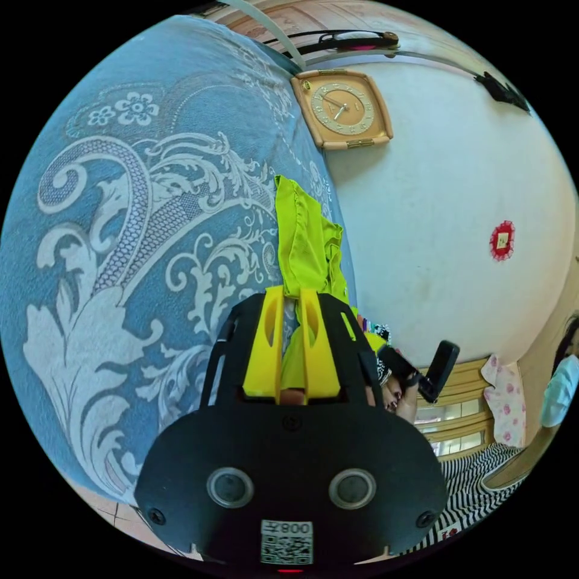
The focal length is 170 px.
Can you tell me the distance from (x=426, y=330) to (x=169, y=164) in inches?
83.02

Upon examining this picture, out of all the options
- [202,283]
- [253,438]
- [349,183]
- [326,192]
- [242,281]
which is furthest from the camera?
[349,183]

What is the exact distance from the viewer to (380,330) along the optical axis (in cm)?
125.6

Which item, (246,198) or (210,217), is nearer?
(210,217)

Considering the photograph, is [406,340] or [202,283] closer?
[202,283]

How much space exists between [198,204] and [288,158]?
1.075 feet

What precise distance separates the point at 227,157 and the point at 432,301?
1724mm

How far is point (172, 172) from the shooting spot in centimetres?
9.9

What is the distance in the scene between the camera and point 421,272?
109.4 centimetres

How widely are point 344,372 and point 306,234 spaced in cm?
28.4

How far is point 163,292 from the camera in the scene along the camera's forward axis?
101 millimetres

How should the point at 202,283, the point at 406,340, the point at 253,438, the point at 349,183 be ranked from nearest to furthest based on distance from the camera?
the point at 253,438 < the point at 202,283 < the point at 349,183 < the point at 406,340

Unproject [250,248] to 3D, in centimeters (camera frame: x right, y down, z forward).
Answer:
(-5.1, -5.8, 20.0)

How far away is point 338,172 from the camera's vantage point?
0.85 meters

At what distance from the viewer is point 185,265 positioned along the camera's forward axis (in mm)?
119

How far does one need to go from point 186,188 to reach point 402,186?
3.809 feet

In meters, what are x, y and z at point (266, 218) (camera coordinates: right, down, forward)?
(-0.039, -0.117, 0.239)

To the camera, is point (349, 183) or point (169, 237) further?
point (349, 183)

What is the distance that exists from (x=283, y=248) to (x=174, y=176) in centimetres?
18.4

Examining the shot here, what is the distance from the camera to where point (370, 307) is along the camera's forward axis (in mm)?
1466

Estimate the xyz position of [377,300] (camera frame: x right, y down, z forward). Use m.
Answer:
(0.756, 0.038, 1.387)

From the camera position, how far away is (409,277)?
115.4cm

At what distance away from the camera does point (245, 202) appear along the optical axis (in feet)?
0.63
